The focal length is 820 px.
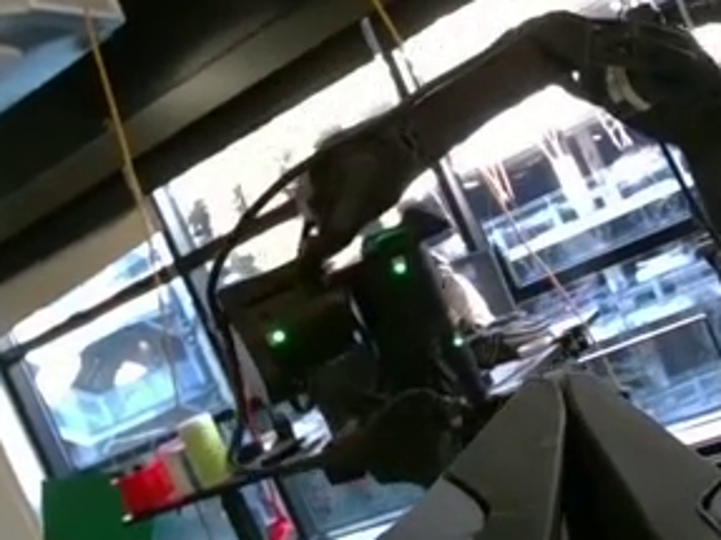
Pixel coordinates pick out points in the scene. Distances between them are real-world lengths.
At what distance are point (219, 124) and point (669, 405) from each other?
235.3 cm

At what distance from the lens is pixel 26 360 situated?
467.5 centimetres

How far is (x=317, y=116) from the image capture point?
11.992 ft

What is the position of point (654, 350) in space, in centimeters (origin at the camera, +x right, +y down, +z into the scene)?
(116.9, 32.2, 310.2)

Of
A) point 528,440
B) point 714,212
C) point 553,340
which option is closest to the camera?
point 528,440

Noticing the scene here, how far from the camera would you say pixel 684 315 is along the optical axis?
10.100 feet

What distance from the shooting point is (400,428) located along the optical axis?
19.36 inches

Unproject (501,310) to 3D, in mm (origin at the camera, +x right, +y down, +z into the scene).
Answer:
(612, 174, 3464)

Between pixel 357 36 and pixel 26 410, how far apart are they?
2.757 m

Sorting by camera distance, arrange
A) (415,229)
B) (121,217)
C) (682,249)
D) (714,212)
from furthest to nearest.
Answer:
(121,217) → (682,249) → (714,212) → (415,229)

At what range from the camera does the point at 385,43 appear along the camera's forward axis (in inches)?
135.81

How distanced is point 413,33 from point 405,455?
3.099 metres

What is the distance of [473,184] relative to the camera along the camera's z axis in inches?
135.59

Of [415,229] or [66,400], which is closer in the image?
[415,229]

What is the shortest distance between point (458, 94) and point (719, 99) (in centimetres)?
20.8

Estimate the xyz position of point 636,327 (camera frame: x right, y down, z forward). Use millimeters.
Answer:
(1121, 236, 3174)

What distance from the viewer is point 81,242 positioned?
4.361 m

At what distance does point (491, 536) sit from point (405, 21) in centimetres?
350.7

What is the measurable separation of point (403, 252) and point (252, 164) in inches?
133.57

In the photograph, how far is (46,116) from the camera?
4.193 metres

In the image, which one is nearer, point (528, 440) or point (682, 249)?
point (528, 440)

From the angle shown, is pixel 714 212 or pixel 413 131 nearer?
pixel 413 131

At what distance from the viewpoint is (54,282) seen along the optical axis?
4485mm
